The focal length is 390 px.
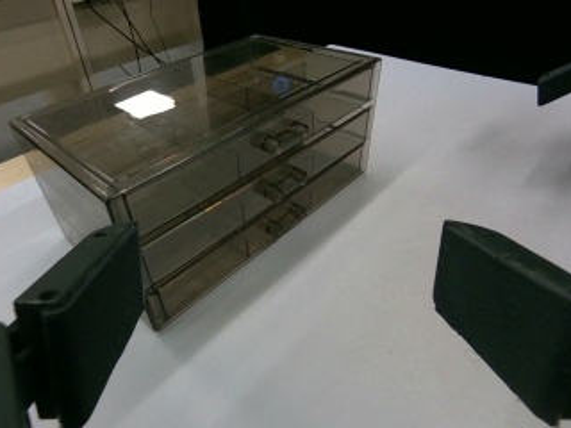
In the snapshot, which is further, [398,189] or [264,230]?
[398,189]

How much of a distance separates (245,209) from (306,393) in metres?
0.11

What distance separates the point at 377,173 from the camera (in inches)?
14.43

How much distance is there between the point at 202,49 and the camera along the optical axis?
1.74m

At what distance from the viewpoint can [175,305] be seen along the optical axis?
0.774ft

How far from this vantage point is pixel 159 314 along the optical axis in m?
0.23

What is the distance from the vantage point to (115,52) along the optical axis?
149.7 centimetres

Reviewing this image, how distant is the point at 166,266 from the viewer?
0.711 feet

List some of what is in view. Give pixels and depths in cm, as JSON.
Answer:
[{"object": "box", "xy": [220, 150], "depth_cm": 21.5}]

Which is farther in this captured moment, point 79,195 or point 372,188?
point 372,188

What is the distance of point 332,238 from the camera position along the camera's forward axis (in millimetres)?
300

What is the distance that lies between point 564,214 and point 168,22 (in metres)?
1.64

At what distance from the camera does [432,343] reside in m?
0.23

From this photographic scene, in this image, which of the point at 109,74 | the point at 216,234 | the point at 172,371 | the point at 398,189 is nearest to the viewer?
the point at 172,371

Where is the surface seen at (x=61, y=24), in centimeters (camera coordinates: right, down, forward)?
(-81.0, -68.8, 133.4)

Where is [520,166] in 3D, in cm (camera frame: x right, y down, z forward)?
(21.6, -4.4, 37.4)

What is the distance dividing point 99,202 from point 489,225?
28.0 centimetres

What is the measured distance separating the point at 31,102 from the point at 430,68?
145.9 cm
